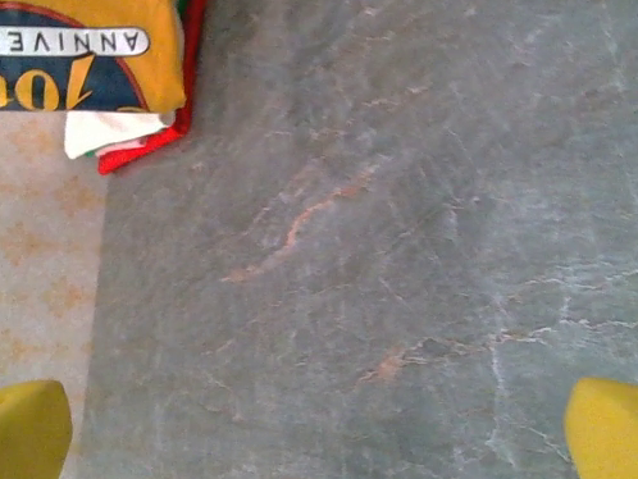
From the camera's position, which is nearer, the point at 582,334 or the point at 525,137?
the point at 582,334

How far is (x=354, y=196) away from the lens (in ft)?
0.934

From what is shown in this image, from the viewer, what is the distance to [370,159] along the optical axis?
27.5 centimetres

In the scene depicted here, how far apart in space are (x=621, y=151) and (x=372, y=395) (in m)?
0.161

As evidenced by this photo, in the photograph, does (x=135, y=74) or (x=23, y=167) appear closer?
(x=135, y=74)

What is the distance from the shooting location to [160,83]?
336 millimetres

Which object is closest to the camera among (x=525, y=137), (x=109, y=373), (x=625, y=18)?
(x=625, y=18)

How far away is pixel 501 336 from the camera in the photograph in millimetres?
206

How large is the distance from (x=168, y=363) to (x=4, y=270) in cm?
34.7

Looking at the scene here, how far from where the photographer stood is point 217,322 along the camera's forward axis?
399mm

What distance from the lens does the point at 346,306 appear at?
0.282 metres

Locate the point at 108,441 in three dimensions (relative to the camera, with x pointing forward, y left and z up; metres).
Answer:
(0.584, 0.243, -0.232)

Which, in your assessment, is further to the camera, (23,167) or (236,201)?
(23,167)

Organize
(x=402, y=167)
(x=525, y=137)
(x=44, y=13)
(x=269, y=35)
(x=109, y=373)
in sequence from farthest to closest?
(x=109, y=373), (x=269, y=35), (x=44, y=13), (x=402, y=167), (x=525, y=137)

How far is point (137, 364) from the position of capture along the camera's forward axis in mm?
531

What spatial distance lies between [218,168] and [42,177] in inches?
15.68

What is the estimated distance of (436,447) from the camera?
0.228 m

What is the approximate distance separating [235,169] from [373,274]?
7.01 inches

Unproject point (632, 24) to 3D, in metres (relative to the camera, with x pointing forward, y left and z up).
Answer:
(0.175, -0.112, 0.077)

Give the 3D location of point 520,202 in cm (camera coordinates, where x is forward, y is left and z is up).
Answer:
(20.4, -8.2, 1.5)

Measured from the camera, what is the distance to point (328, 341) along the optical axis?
0.292 meters

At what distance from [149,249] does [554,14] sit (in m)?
0.447

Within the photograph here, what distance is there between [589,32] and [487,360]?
0.444 ft
